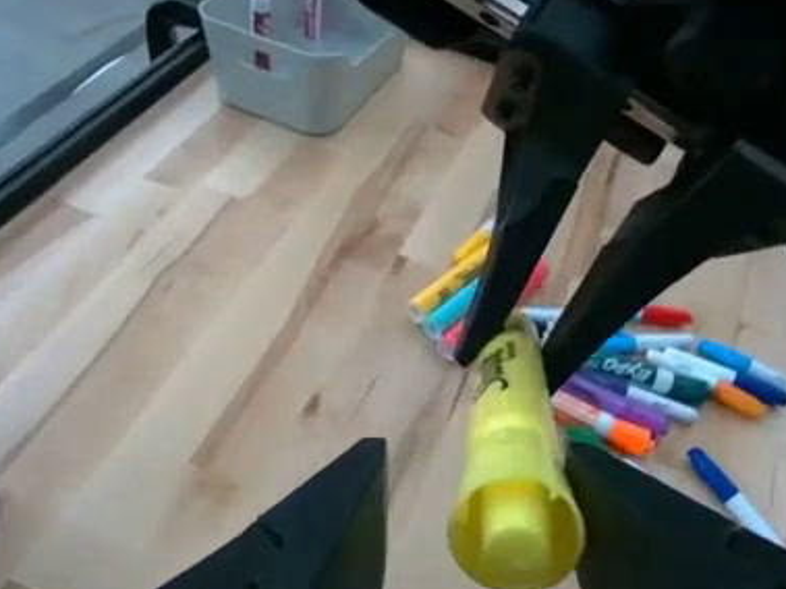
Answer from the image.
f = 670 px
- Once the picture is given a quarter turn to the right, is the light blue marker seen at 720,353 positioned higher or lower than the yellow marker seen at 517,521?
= lower
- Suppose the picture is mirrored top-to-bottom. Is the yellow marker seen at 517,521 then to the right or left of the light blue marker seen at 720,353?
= left
